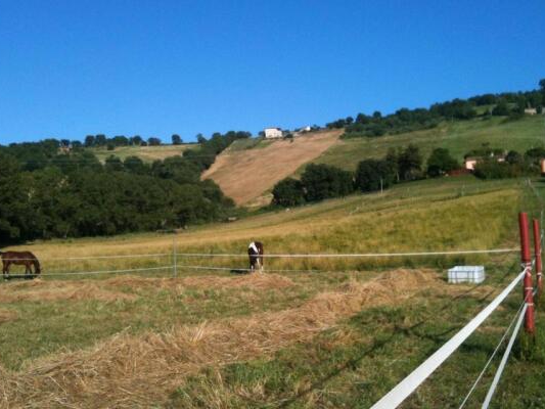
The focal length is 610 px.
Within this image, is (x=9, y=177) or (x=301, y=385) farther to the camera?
(x=9, y=177)

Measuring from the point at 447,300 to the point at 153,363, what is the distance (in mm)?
5869

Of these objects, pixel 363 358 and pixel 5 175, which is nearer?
pixel 363 358

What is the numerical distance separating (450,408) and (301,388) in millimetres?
1374

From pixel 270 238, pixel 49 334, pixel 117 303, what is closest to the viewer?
pixel 49 334

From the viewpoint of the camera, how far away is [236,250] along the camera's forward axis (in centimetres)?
2607

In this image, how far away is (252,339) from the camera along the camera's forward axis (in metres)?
7.67

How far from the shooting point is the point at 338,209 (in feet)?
187

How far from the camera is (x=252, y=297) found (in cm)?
1290

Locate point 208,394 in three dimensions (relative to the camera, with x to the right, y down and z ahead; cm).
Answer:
(-57, 169, 542)

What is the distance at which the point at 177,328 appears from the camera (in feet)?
28.3

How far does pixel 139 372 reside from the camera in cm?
631

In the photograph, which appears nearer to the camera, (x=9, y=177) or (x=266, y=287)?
(x=266, y=287)

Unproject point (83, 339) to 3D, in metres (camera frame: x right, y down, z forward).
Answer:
(-2.85, 2.04, 9.19)

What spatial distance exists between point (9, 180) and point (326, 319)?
58165 millimetres

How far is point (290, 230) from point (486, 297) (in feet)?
79.5

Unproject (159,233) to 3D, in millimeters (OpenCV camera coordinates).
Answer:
(-12667, 3256, 67893)

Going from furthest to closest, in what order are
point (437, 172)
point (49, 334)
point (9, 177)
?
point (437, 172) > point (9, 177) > point (49, 334)

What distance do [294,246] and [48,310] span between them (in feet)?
41.3

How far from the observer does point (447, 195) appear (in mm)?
49907

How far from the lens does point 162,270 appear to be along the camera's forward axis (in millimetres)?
21920

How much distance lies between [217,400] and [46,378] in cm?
195

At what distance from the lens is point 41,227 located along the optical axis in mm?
64962
